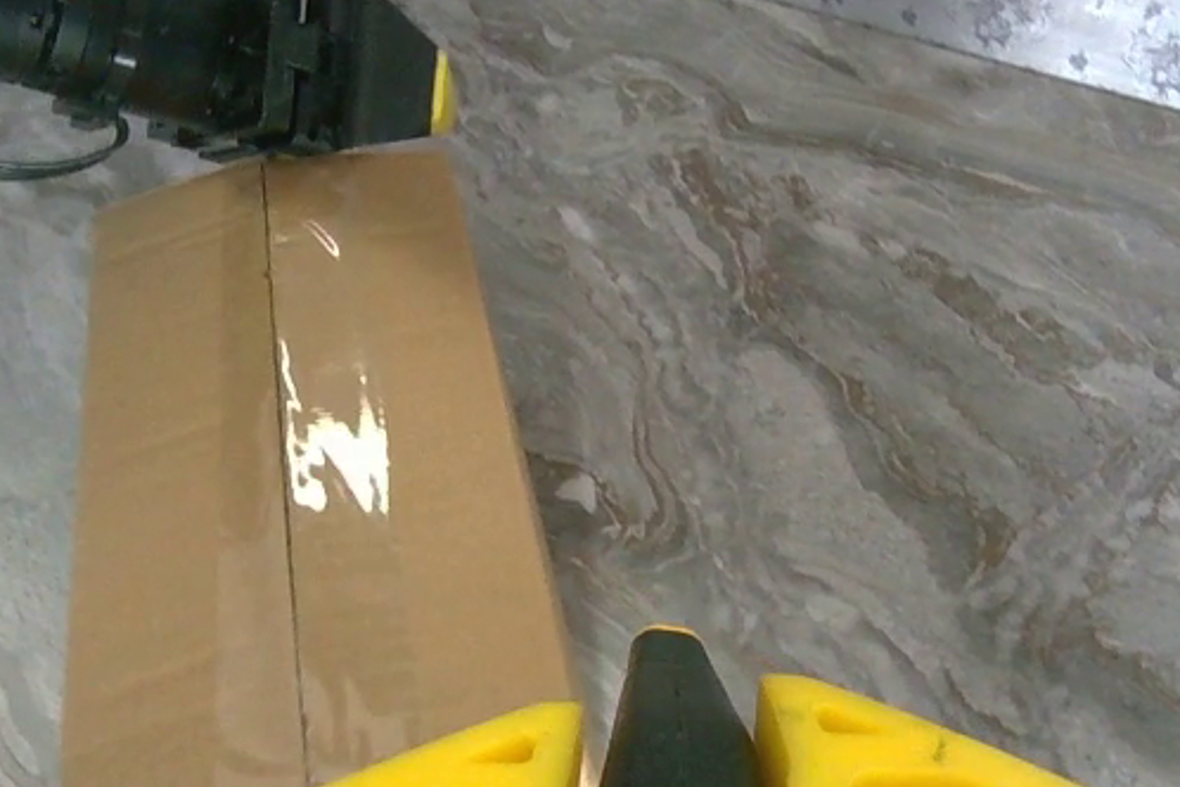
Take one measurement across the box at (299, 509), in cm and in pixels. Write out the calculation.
Actual size ≈ 12.9 cm
Opposite edges: (74, 560), (522, 459)
Size in the image = √((522 − 74)² + (560 − 459)²) = 459 px
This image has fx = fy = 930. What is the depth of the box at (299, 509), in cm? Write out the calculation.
Depth = focal length × actual size / size in the image = 930 × 12.9 / 459 = 26.1 cm
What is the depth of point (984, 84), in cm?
62.0
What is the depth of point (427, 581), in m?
0.256
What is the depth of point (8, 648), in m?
0.421
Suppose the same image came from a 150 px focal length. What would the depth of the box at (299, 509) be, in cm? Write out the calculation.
Depth = focal length × actual size / size in the image = 150 × 12.9 / 459 = 4.2 cm
